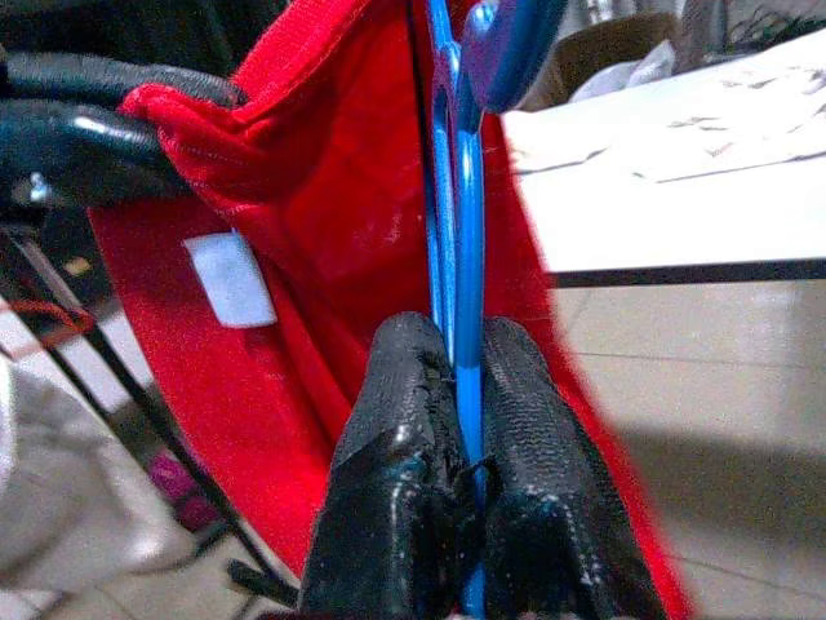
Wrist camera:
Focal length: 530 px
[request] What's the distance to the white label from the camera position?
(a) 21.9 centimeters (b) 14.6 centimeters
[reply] b
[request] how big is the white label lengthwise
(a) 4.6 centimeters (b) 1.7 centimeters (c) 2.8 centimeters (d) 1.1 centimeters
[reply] c
